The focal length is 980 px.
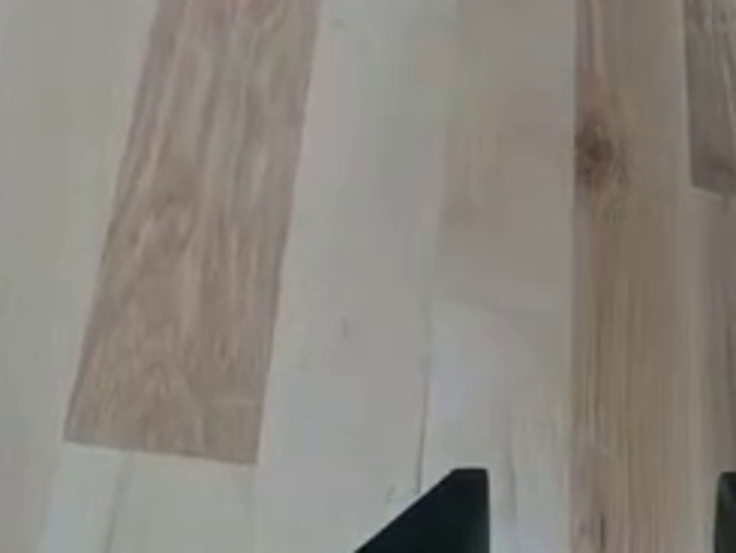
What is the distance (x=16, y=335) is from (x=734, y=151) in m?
0.238

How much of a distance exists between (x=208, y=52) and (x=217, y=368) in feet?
0.319

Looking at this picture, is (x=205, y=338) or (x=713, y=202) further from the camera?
(x=713, y=202)

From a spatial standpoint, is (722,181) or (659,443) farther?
(722,181)

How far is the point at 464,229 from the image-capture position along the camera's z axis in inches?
11.66

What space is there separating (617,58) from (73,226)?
0.189m

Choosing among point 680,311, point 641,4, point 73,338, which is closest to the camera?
point 73,338

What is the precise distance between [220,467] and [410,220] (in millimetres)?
91

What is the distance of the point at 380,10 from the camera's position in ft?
1.057

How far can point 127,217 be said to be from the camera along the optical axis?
273mm

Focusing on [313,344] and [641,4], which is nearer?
[313,344]

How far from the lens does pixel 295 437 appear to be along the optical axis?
258 mm

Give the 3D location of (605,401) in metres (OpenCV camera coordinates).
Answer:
(0.071, 0.037, 0.283)

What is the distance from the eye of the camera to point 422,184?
0.299 meters

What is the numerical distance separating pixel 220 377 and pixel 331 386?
29 millimetres

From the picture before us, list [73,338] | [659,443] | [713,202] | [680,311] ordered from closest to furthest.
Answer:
[73,338]
[659,443]
[680,311]
[713,202]

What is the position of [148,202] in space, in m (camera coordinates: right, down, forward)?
(-0.058, -0.019, 0.276)

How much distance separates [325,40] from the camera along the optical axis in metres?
0.312

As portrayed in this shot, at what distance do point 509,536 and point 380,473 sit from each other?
39 mm

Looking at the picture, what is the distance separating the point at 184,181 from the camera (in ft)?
0.922

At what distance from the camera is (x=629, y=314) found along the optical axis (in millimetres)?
297

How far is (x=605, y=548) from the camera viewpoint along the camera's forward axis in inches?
10.40

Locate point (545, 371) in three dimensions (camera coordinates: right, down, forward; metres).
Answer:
(0.053, 0.028, 0.283)
